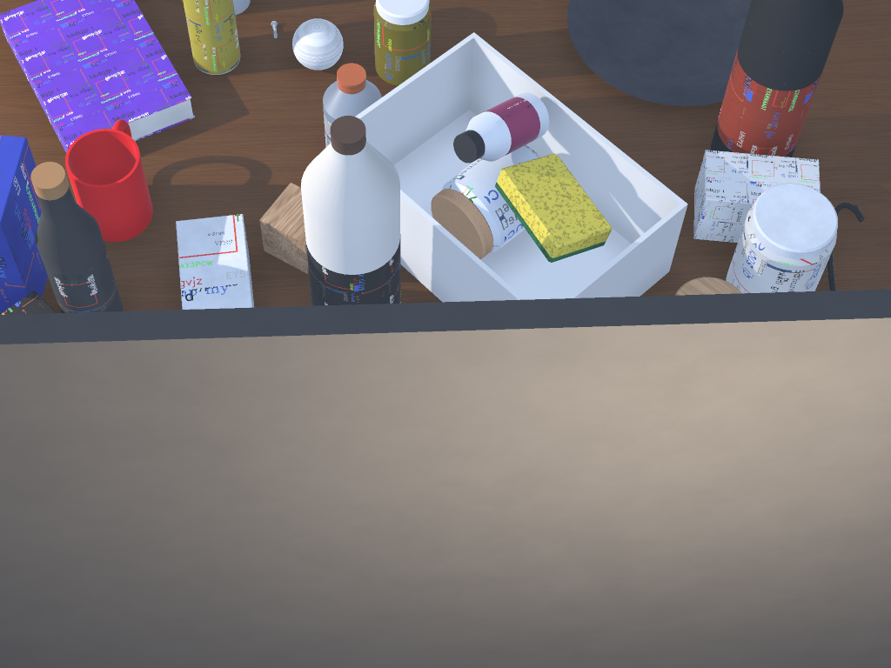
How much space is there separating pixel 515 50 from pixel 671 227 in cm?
35.6

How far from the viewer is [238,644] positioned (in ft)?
4.33

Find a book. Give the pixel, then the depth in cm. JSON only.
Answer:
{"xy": [96, 67], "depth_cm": 166.4}

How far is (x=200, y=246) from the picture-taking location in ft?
4.93

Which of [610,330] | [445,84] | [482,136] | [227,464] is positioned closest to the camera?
[610,330]

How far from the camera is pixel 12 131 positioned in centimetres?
165.8

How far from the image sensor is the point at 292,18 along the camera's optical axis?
5.750 feet

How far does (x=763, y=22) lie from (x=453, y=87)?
34.3 cm

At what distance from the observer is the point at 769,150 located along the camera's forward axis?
1.60 m

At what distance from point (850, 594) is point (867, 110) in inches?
25.25

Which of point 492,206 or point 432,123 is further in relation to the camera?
point 432,123

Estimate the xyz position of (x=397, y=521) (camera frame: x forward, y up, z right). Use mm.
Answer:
(1111, -137, -35)

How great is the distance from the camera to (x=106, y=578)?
46.34 inches

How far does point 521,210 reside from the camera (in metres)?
1.49

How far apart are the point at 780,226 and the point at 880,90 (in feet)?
1.18

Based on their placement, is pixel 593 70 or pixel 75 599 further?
pixel 593 70

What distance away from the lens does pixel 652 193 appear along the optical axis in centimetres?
150.9

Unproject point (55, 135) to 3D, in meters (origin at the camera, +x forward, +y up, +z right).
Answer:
(1.657, 0.217, -0.426)
